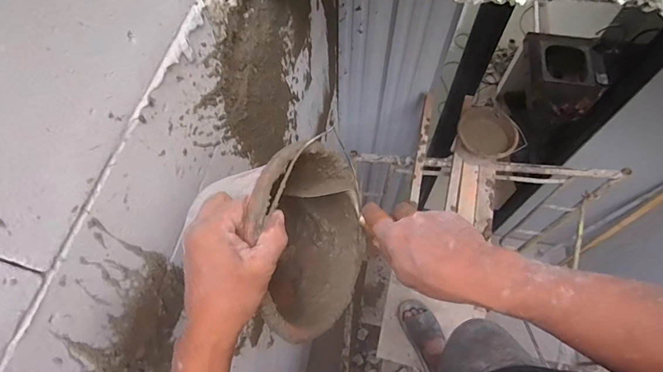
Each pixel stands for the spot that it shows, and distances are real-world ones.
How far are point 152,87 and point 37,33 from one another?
15.3 cm

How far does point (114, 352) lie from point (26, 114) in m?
0.311

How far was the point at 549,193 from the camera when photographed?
201.0 cm

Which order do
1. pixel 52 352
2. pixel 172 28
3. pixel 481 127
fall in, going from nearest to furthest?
1. pixel 52 352
2. pixel 172 28
3. pixel 481 127

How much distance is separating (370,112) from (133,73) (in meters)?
1.835

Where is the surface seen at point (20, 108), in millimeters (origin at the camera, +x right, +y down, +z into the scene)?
(-252, -63, 295)

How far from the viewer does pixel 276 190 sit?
38.0 centimetres

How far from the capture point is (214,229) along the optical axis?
321mm

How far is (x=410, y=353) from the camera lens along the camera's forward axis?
1297 mm

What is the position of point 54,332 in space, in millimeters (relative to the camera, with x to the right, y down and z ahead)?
(-273, 145, 360)

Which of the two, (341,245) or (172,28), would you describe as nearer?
(172,28)

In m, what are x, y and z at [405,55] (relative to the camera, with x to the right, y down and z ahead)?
(0.361, -0.638, 1.778)

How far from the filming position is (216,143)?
645mm

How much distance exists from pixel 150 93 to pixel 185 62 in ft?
0.288

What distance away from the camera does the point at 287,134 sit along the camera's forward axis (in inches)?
44.59

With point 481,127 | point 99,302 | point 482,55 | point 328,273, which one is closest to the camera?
point 99,302

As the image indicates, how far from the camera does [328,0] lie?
5.067 ft

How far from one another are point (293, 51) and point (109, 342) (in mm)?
851

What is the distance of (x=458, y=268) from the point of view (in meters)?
0.342

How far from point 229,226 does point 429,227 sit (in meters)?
0.197

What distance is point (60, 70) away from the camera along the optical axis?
32.5 cm

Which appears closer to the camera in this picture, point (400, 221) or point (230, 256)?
point (230, 256)

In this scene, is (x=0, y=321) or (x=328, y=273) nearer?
(x=0, y=321)
